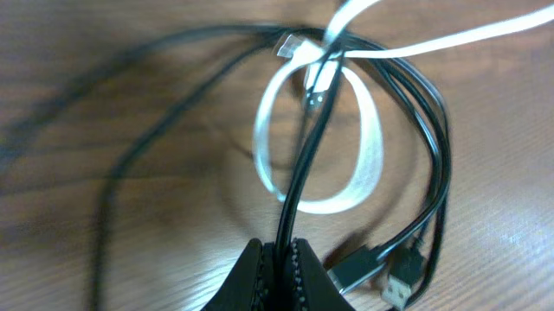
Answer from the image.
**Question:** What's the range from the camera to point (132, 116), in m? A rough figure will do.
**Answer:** Its depth is about 0.14 m.

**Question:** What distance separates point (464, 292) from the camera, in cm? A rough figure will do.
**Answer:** Point (464, 292) sits about 18 cm away.

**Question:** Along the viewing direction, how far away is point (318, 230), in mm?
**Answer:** Roughly 158 mm from the viewpoint.

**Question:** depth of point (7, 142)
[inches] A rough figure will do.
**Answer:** Estimated at 5 in.

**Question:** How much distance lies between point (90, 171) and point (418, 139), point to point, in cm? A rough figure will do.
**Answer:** I'd say 19 cm.

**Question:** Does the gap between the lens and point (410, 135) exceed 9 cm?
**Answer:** yes

